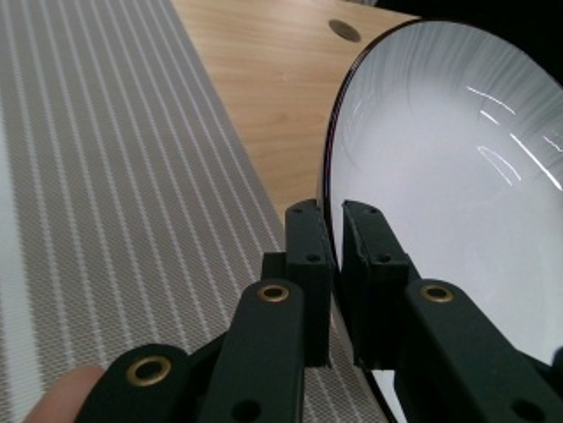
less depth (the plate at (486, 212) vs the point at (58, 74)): The plate at (486, 212).
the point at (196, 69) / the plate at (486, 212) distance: 26.8 cm.
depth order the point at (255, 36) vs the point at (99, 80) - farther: The point at (255, 36).
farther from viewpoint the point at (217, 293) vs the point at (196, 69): The point at (196, 69).
